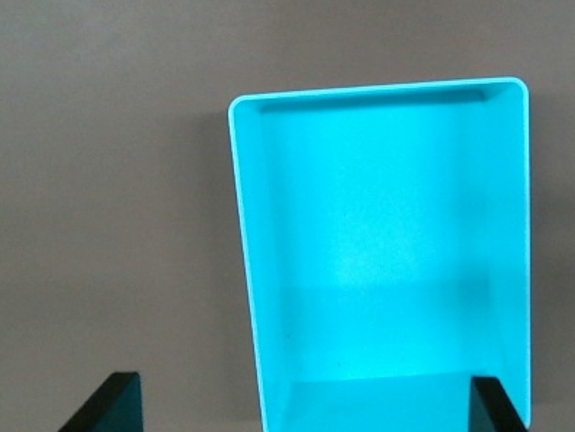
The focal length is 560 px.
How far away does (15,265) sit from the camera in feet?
1.958

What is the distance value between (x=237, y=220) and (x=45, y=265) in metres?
0.202

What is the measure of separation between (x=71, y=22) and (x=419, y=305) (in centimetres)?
43.3

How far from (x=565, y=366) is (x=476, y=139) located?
0.257 metres

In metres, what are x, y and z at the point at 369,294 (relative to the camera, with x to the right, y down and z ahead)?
(0.083, 0.078, 0.564)

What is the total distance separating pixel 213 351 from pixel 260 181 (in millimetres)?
194

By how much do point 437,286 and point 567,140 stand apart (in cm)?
19.1

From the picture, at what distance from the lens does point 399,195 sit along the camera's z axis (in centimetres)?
53.7

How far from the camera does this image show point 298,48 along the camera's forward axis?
1.697 ft

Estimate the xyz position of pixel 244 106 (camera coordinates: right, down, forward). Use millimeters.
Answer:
(-34, -91, 465)

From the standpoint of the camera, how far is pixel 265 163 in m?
0.538

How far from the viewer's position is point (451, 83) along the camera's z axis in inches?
17.48

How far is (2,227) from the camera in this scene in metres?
0.589

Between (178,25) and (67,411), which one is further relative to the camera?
(67,411)

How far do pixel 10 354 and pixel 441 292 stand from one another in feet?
1.477

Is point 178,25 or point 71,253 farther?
point 71,253

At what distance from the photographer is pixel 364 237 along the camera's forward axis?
1.807 feet

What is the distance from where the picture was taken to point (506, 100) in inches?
18.09

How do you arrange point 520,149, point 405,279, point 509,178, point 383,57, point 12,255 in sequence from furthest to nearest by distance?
1. point 12,255
2. point 405,279
3. point 383,57
4. point 509,178
5. point 520,149

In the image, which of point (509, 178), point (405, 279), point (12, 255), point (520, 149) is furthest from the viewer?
point (12, 255)

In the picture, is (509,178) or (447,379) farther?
(447,379)

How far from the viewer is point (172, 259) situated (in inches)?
22.72

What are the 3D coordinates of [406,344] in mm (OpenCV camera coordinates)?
(123, 132, 572)
